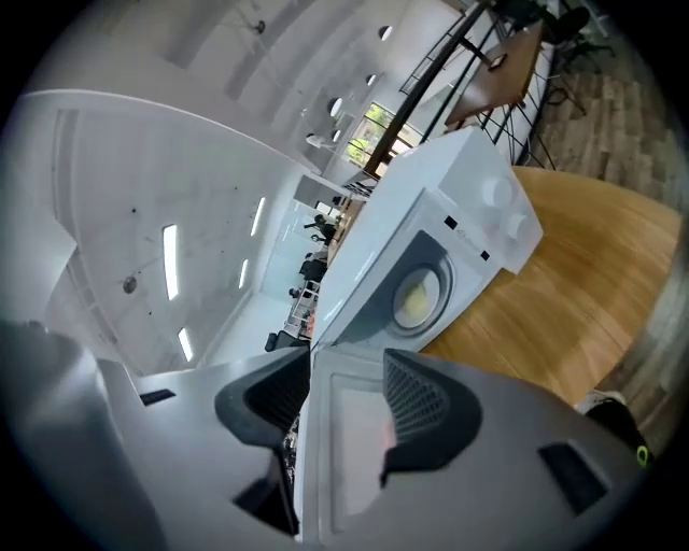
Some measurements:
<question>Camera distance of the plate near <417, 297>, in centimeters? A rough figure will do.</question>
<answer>About 40 cm from the camera.</answer>
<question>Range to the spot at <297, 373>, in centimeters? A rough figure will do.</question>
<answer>The camera is 8 cm from the spot at <297, 373>.</answer>
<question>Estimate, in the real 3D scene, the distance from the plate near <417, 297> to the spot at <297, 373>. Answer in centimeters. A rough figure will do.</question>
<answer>approx 38 cm</answer>
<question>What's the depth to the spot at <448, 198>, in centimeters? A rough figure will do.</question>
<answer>Its depth is about 16 cm.</answer>
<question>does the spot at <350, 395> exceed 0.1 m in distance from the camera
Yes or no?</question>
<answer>yes</answer>
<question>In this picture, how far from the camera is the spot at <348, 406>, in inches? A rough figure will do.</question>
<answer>I'd estimate 9 in.</answer>
